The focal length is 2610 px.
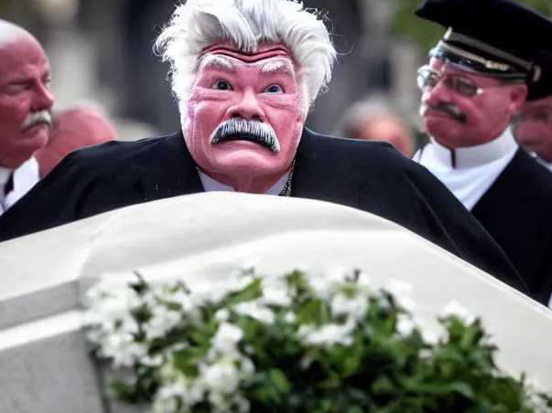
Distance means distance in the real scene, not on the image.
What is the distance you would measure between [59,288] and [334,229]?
2.58 ft

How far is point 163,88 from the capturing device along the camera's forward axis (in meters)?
65.2

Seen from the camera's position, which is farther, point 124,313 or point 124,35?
point 124,35

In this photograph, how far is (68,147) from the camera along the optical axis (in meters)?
11.9

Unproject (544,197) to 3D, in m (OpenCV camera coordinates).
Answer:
(1.12, -0.04, 10.87)

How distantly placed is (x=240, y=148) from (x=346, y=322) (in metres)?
2.76

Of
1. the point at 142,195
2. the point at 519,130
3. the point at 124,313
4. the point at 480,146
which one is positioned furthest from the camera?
the point at 519,130

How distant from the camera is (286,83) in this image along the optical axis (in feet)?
27.3

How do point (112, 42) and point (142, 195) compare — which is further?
point (112, 42)

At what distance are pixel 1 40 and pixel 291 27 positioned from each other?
215 centimetres

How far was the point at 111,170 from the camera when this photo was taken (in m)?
8.29

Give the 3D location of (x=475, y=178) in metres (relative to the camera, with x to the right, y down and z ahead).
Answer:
(0.85, -0.12, 11.11)

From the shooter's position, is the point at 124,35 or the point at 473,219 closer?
the point at 473,219

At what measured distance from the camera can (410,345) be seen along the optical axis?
534 cm

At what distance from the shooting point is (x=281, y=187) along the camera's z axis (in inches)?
333

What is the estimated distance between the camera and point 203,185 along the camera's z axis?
27.6 feet

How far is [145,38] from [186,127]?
58.0 metres

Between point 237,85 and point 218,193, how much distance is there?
1.81 metres

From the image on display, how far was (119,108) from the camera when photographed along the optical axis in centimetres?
6145

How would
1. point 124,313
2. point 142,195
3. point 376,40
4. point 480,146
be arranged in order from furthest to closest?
point 376,40, point 480,146, point 142,195, point 124,313

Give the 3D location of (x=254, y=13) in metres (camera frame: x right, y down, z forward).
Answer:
(-0.07, -0.61, 8.28)

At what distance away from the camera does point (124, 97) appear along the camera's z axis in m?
63.1

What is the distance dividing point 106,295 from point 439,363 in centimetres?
79
